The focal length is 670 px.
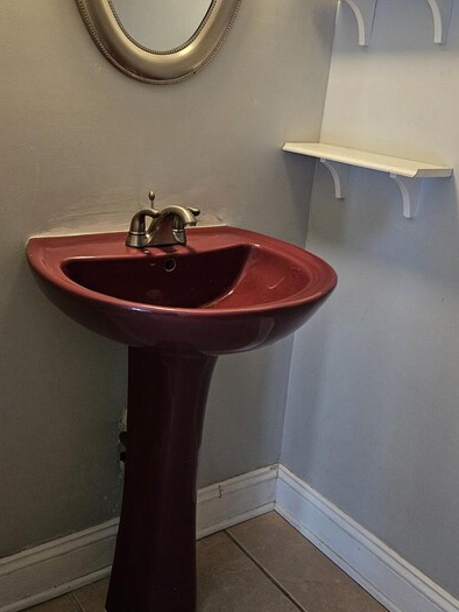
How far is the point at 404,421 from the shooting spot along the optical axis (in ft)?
5.28

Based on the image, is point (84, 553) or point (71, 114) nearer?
point (71, 114)

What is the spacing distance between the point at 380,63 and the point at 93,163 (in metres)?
0.71

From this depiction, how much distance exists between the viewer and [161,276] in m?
1.39

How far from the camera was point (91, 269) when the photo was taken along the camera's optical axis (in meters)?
1.29

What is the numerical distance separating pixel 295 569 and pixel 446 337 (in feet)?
2.43

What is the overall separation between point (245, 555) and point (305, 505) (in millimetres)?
219

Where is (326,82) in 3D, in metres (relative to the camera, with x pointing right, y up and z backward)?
(0.24, 0.56, -1.66)

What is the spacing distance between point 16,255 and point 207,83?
56 cm

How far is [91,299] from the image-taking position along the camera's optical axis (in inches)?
43.1

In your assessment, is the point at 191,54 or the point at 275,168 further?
the point at 275,168

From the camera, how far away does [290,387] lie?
1911 millimetres

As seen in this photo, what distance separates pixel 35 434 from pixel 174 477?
1.04 ft

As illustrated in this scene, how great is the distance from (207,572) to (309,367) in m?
0.58

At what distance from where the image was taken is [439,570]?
5.21ft

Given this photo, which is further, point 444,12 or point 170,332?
point 444,12

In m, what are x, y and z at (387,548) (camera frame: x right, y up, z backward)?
(0.38, -0.58, -1.70)

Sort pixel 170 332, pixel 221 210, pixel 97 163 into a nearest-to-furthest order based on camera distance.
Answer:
pixel 170 332 < pixel 97 163 < pixel 221 210

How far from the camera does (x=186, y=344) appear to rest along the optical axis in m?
1.11

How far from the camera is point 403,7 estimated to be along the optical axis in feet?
4.78

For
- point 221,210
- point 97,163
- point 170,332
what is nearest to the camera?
point 170,332

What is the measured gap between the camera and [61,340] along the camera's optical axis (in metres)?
1.43

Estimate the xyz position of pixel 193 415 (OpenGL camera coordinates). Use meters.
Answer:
(-0.08, -0.23, -1.41)
